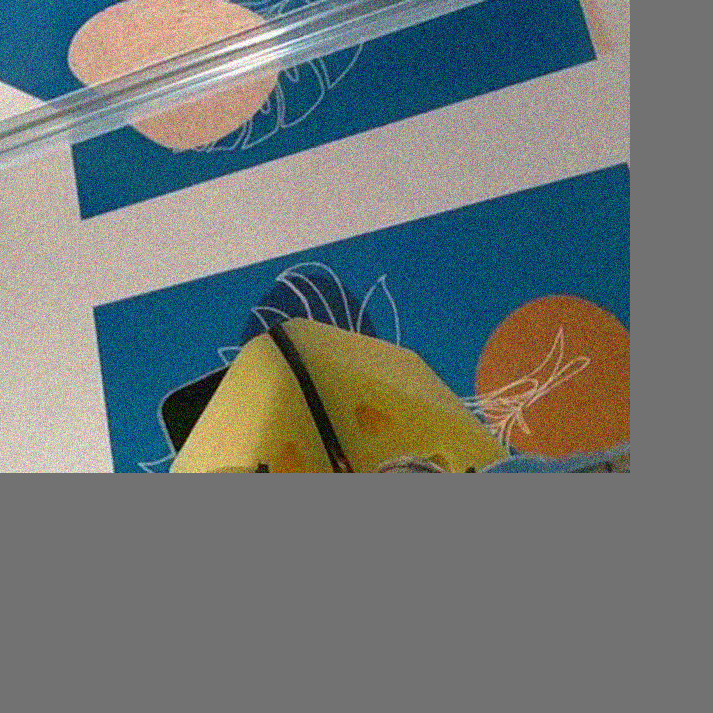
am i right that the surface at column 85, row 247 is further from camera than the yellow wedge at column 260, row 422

Yep.

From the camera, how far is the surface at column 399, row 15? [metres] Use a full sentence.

In camera coordinates, the surface at column 399, row 15 has a depth of 0.736 m.

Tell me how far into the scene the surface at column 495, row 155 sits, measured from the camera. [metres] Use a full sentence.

In this image, the depth of the surface at column 495, row 155 is roughly 0.687 m.

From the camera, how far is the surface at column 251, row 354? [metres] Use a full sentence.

The estimated depth of the surface at column 251, row 354 from the camera is 0.105 m.

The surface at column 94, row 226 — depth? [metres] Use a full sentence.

The surface at column 94, row 226 is at a depth of 0.855 m.

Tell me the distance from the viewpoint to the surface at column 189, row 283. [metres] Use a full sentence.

Measured from the camera, the surface at column 189, row 283 is 0.796 m away.

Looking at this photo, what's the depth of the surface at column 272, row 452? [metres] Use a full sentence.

From where the picture was taken, the surface at column 272, row 452 is about 0.095 m away.

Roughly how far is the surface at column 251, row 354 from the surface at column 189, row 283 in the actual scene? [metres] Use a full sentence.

The Euclidean distance from the surface at column 251, row 354 to the surface at column 189, row 283 measures 0.704 m.

